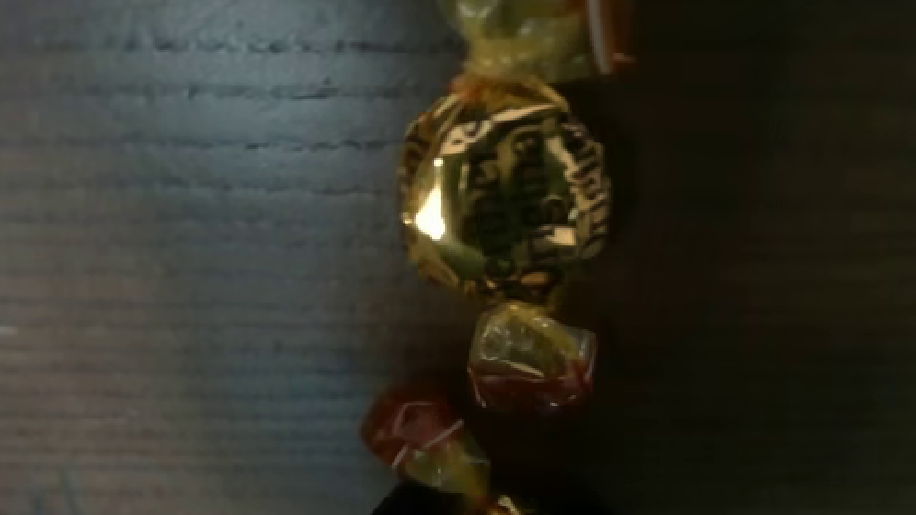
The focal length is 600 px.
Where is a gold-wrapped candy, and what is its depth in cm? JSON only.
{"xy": [536, 13], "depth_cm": 5.7}
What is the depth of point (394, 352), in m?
0.08
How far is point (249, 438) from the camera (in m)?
0.09
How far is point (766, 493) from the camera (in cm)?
9.4
